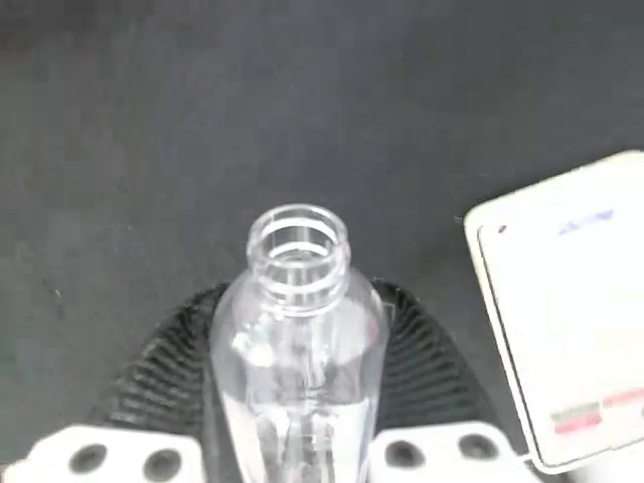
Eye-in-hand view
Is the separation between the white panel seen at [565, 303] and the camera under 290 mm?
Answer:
Yes.
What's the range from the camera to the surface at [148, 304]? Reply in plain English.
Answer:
Measured from the camera, the surface at [148, 304] is 216 mm away.
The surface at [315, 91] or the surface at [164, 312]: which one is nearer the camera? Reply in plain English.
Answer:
Of the two, the surface at [315, 91] and the surface at [164, 312], the one nearest the camera is the surface at [315, 91].
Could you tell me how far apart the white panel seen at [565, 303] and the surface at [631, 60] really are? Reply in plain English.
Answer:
The vector from the white panel seen at [565, 303] to the surface at [631, 60] has a length of 108 mm.
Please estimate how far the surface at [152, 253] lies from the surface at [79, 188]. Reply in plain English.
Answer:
The 3D distance between the surface at [152, 253] and the surface at [79, 188] comes to 40 mm.
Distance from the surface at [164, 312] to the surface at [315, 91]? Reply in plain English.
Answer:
The direct distance between the surface at [315, 91] and the surface at [164, 312] works out to 124 mm.
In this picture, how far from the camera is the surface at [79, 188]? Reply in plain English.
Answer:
The estimated depth of the surface at [79, 188] from the camera is 194 mm.
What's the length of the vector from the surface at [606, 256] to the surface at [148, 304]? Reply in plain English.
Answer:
The Euclidean distance from the surface at [606, 256] to the surface at [148, 304] measures 213 mm.
